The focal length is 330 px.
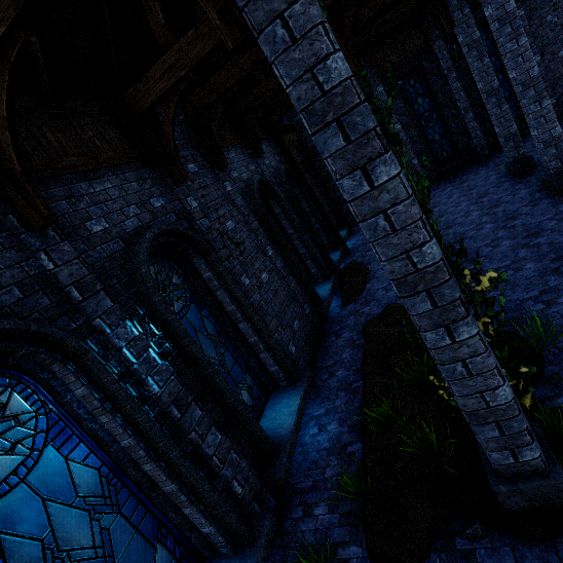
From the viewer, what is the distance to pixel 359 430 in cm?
583

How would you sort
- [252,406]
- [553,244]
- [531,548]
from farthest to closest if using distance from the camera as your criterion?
[553,244], [252,406], [531,548]

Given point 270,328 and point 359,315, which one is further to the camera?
point 359,315

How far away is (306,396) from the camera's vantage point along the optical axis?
22.1ft

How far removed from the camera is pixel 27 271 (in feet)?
12.2

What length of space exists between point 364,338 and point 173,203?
5.39m

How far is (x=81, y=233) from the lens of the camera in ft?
14.6

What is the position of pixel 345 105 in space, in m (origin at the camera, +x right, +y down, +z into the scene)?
(0.48, -1.30, 2.35)

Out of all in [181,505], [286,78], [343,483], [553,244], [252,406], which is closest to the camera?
[286,78]

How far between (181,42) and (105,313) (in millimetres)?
4418

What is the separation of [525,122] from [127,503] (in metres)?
19.6

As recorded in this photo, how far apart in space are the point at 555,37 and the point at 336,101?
17585 mm

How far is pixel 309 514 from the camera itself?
5058 mm

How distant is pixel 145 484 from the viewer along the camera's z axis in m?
4.19

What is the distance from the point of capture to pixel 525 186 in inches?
406

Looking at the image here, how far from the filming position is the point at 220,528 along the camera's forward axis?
437 cm

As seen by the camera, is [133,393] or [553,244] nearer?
[133,393]

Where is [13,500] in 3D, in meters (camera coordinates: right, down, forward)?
(-2.48, 2.03, 3.26)

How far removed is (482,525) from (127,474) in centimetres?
410

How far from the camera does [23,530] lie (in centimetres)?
324

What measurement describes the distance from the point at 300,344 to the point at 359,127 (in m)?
6.42

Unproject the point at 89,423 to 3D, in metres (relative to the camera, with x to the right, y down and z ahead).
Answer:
(-2.18, 1.61, 3.93)

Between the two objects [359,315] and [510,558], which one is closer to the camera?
[510,558]
